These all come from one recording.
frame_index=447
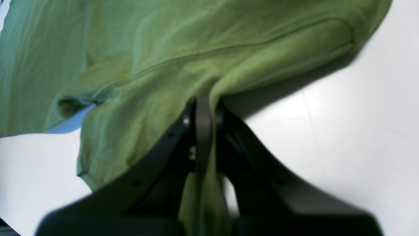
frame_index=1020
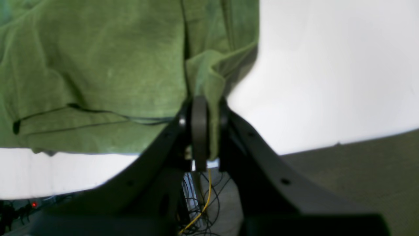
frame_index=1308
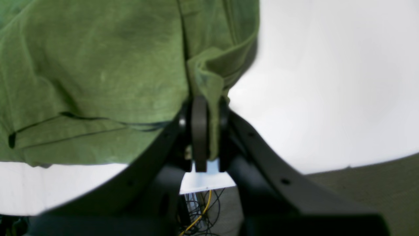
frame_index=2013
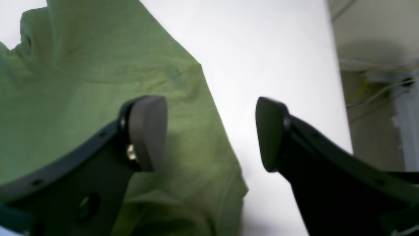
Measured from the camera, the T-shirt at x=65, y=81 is 0.22 m away.
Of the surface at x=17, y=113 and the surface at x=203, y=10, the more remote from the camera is the surface at x=203, y=10.
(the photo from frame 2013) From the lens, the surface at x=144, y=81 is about 0.24 m away.
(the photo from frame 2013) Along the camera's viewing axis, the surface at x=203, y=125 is 0.24 m out.
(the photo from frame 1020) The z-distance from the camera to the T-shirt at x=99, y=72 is 0.16 m.
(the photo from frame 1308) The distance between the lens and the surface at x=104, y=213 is 0.05 m.
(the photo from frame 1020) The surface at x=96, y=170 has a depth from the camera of 0.18 m.
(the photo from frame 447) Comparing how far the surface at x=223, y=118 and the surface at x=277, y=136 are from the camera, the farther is the surface at x=277, y=136.
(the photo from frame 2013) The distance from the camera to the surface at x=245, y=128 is 0.25 m.
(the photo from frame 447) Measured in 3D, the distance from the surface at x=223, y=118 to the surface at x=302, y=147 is 0.05 m.
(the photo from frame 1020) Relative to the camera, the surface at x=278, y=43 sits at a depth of 0.15 m.
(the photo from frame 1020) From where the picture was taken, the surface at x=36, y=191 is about 0.19 m away.
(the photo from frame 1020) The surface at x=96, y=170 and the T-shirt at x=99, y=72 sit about 0.10 m from each other.
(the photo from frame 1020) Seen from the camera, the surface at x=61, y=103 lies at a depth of 0.17 m.
